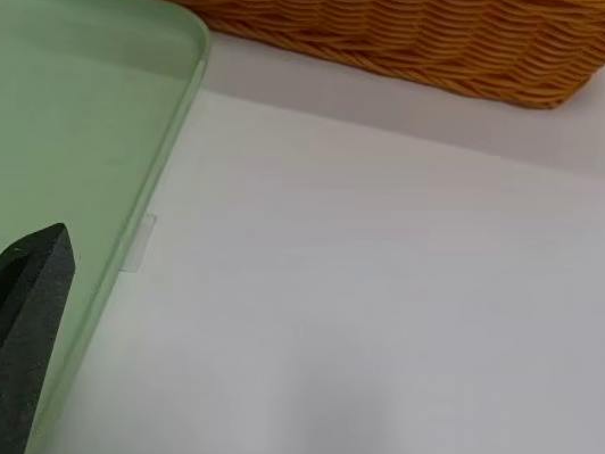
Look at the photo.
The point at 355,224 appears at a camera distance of 32 centimeters.
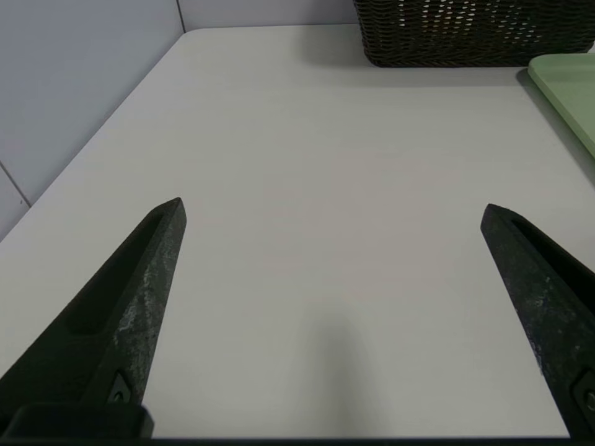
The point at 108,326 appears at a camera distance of 8 centimeters.
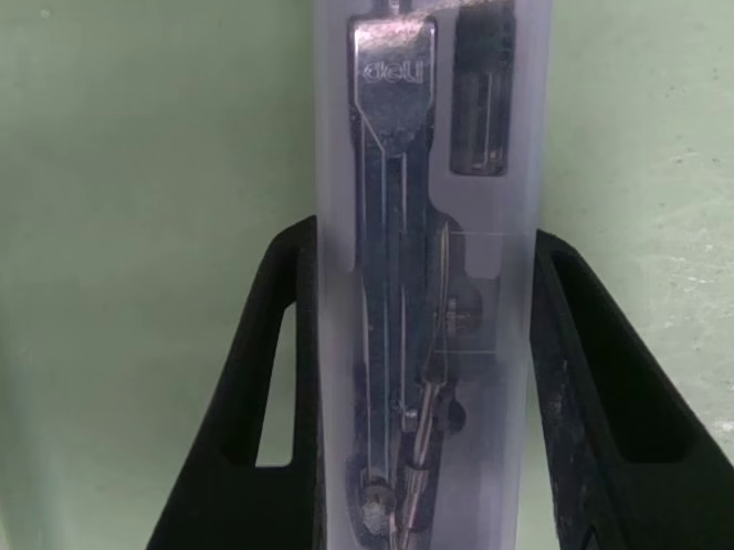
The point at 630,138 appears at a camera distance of 12 centimeters.
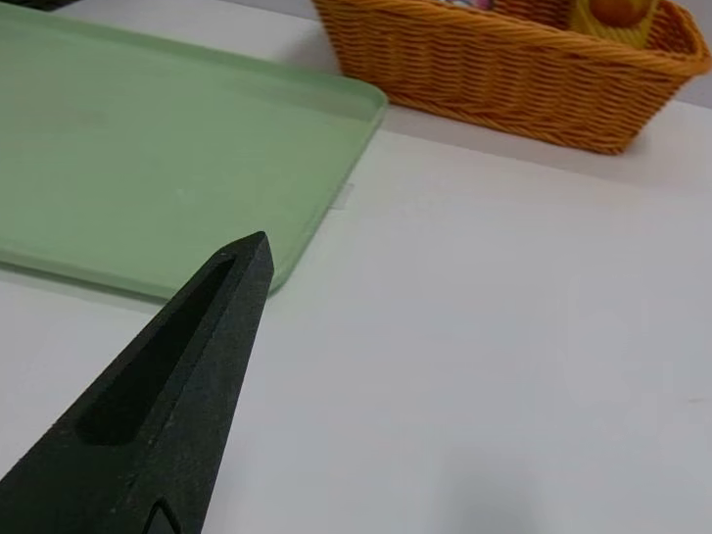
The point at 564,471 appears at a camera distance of 23 centimeters.
